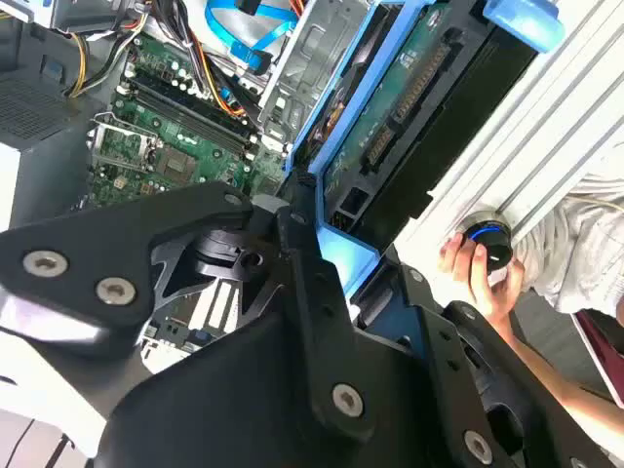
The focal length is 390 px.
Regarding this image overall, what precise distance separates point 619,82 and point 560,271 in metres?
0.463

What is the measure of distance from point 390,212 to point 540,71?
412mm

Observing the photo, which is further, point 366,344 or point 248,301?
point 248,301

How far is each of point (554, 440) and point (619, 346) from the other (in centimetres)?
102.5

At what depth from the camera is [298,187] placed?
0.458 feet

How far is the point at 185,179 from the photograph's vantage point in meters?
0.474

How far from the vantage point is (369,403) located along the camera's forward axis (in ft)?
0.210

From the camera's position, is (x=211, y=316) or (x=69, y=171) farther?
(x=211, y=316)

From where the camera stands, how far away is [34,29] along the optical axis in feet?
1.310

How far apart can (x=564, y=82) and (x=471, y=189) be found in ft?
0.499

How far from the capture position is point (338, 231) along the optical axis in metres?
0.123

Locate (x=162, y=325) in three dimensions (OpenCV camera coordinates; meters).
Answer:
(-0.167, 0.105, 0.435)

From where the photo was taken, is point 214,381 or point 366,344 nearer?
point 214,381

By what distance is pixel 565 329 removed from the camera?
1827mm

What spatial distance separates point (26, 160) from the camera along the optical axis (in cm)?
32.8

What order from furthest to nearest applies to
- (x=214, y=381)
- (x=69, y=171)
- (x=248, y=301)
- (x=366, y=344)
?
(x=69, y=171) → (x=248, y=301) → (x=366, y=344) → (x=214, y=381)

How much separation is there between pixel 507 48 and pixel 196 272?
9.8cm

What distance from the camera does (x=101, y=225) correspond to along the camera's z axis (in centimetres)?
7.7

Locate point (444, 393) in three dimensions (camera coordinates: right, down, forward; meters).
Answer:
(0.026, 0.031, 0.074)

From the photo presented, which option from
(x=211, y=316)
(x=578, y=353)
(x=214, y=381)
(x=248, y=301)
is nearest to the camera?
(x=214, y=381)

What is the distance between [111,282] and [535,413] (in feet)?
0.305

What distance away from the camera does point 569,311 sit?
800 mm

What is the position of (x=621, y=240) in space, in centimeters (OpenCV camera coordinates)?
(59.4, 1.5, 73.0)
